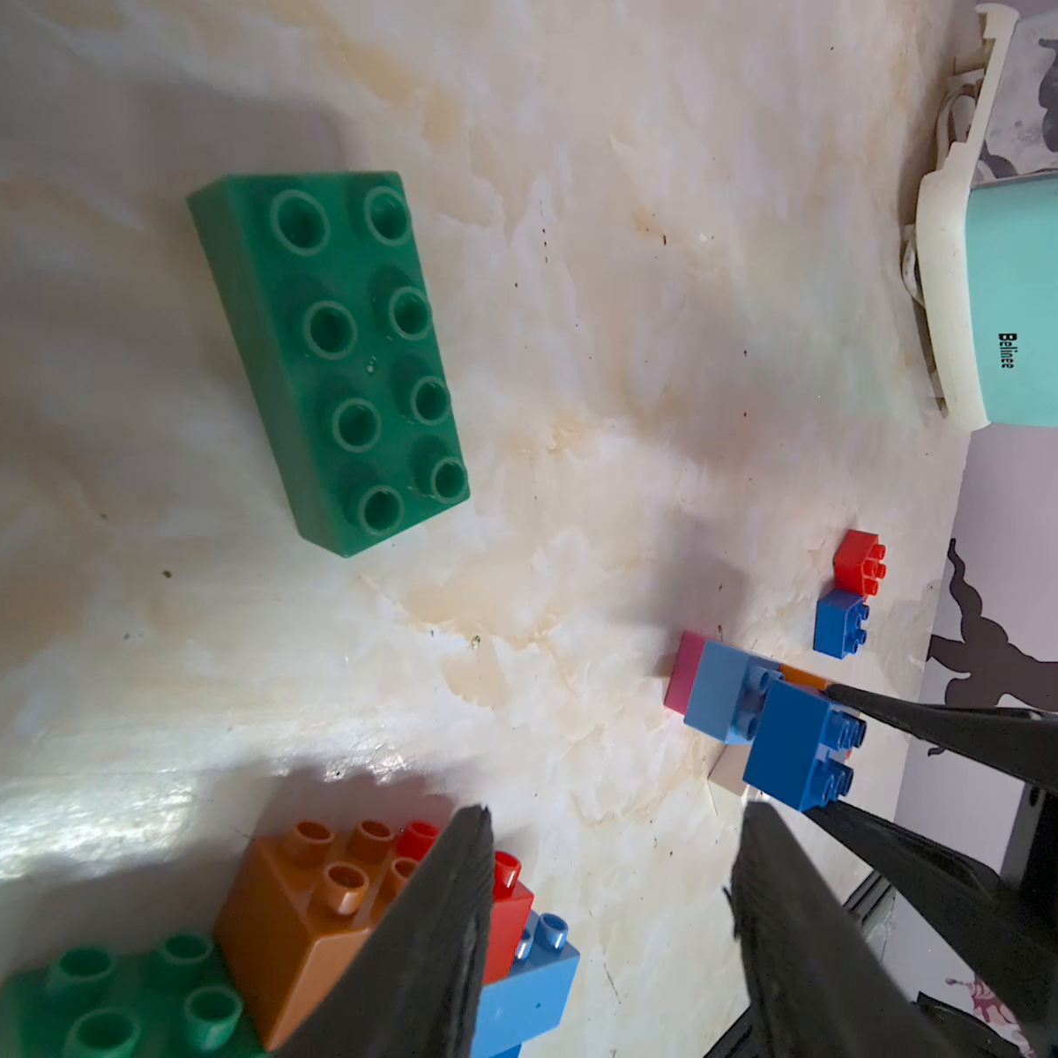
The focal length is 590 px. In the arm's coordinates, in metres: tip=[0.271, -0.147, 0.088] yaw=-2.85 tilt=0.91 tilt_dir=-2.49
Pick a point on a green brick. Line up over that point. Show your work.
Green brick: at (305, 240)
Spot straight below the gripper: (369, 694)
Error right in the picture ≈ -0.017 m
Error up in the picture ≈ 0.090 m
Picture right, in the arm's axes = (cos(yaw), sin(yaw)) = (cos(-2.85), sin(-2.85)) = (-0.958, -0.287)
Picture up, in the arm's axes = (-sin(yaw), cos(yaw)) = (0.287, -0.958)
Move = error right × picture right + error up × picture up = -0.017 × (-0.958, -0.287) + 0.090 × (0.287, -0.958) = (0.042, -0.081) m
Target = tip + move = (0.271, -0.147) + (0.042, -0.081) = (0.313, -0.228) m
Length of the move = √(0.042² + (-0.081)²) = 0.091 m
Lined up before moving (within 0.02 m)? 0.091 ≥ 0.02, so no
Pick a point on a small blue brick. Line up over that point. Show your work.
Small blue brick: at (805, 733)
Spot straight below the gripper: (369, 694)
Error right in the picture ≈ 0.102 m
Error up in the picture ≈ -0.030 m
Picture right, in the arm's axes = (cos(yaw), sin(yaw)) = (cos(-2.85), sin(-2.85)) = (-0.958, -0.287)
Picture up, in the arm's axes = (-sin(yaw), cos(yaw)) = (0.287, -0.958)
Move = error right × picture right + error up × picture up = 0.102 × (-0.958, -0.287) + (-0.030) × (0.287, -0.958) = (-0.106, -0.001) m
Target = tip + move = (0.271, -0.147) + (-0.106, -0.001) = (0.165, -0.148) m
Length of the move = √((-0.106)² + (-0.001)²) = 0.106 m
Lined up before moving (within 0.02 m)? 0.106 ≥ 0.02, so no
